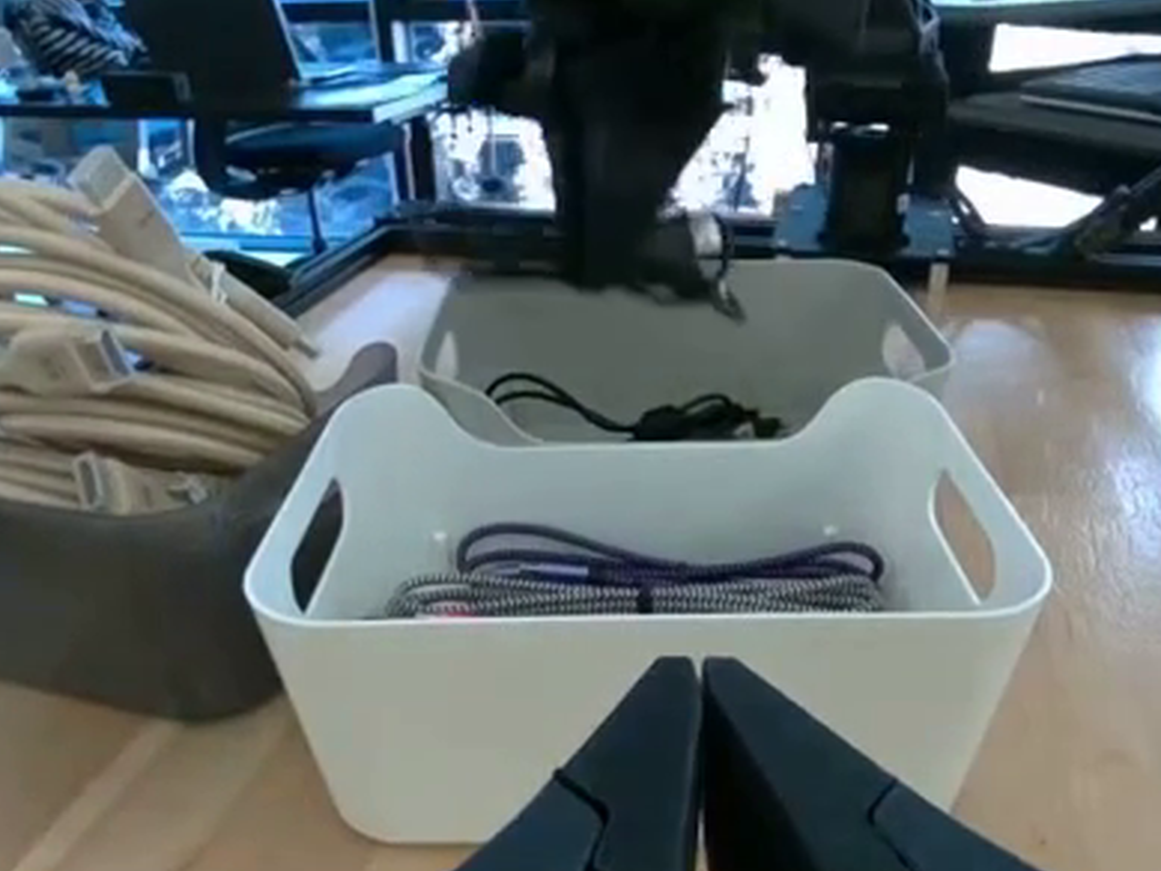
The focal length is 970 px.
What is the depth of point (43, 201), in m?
0.287
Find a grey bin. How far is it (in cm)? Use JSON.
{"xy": [85, 607], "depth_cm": 29.2}
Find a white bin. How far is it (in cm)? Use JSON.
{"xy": [449, 705], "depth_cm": 23.3}
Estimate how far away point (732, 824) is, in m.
0.084
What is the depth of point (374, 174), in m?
2.847
